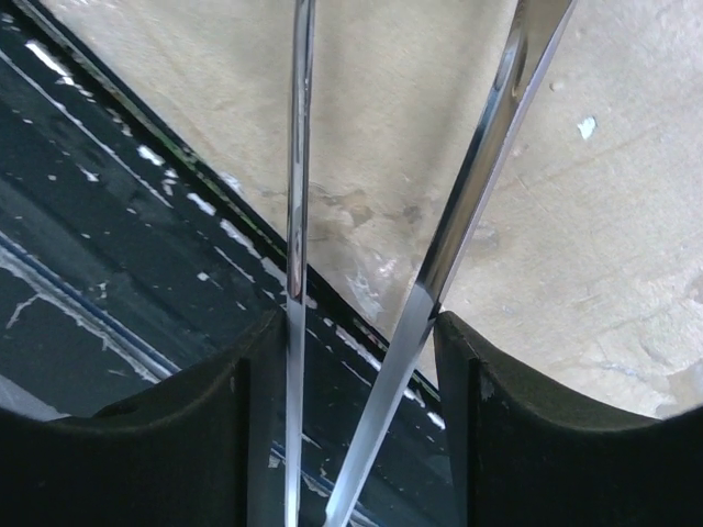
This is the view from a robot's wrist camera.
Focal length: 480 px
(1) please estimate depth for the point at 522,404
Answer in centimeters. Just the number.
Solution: 7.5
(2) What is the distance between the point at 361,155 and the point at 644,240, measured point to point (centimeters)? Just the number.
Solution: 10.0
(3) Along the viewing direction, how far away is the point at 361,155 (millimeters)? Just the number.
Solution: 148
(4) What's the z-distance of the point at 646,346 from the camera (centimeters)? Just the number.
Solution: 17.8
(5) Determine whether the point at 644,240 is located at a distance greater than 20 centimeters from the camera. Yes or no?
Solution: No.
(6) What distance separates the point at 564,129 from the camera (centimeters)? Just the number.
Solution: 14.2
